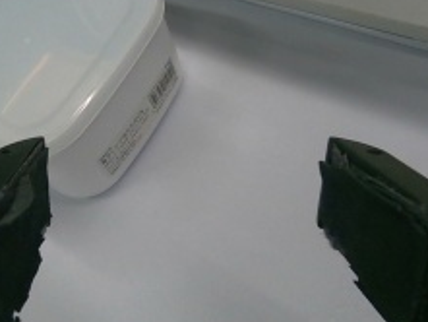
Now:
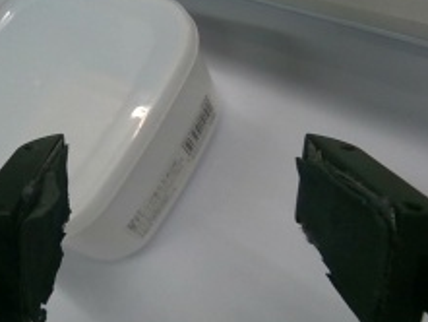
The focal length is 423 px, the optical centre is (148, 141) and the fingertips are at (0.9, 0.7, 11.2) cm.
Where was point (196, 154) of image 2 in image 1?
[161, 107]
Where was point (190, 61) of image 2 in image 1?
[155, 26]
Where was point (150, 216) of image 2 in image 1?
[119, 155]
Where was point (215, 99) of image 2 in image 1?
[177, 65]
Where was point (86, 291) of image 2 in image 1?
[60, 229]
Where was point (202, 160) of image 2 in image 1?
[165, 117]
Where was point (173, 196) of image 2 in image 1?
[140, 142]
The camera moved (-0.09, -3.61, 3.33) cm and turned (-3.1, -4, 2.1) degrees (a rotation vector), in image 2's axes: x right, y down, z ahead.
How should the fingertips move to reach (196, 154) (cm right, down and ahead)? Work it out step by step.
In image 1: (161, 107)
Lens distortion: small
With the camera's turn undone = (161, 107) rotated by (3.1, 4, -2.1) degrees = (189, 83)
Shift in y = 83 - 154 = -71 px
Pixels from centre = 83 - 141 = -58 px
Depth = (focal length × move down - pixels from centre × move ahead) / shift = (423 × (-3.61) - (-58) × 3.33) / (-71) = (-1527.03 - (-193.14)) / (-71) = -1333.89 / (-71) = 18.8 cm
Right of the camera = (x - centre x) × depth / focal length = (196 - 148) × 18.8 / 423 = 2.1 cm
Down from the camera = (y - centre y) × depth / focal length = (154 - 141) × 18.8 / 423 = 0.6 cm
Offset = (right, down, depth) - fingertips = (2.1, 0.6, 18.8) - (0.9, 0.7, 11.2) = (1.2, -0.1, 7.6) cm
Is that point where the fingertips would close? no
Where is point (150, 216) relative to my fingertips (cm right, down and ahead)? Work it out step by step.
In image 1: (119, 155)
Lens distortion: small
With the camera's turn undone = (119, 155) rotated by (3.1, 4, -2.1) degrees = (149, 133)
Shift in y = 133 - 216 = -83 px
Pixels from centre = 133 - 141 = -8 px
Depth = (focal length × move down - pixels from centre × move ahead) / shift = (423 × (-3.61) - (-8) × 3.33) / (-83) = (-1527.03 - (-26.64)) / (-83) = -1500.39 / (-83) = 18.1 cm
Right of the camera = (x - centre x) × depth / focal length = (150 - 148) × 18.1 / 423 = 0.1 cm
Down from the camera = (y - centre y) × depth / focal length = (216 - 141) × 18.1 / 423 = 3.2 cm
Offset = (right, down, depth) - fingertips = (0.1, 3.2, 18.1) - (0.9, 0.7, 11.2) = (-0.8, 2.5, 6.9) cm
Is that point where the fingertips would close? no
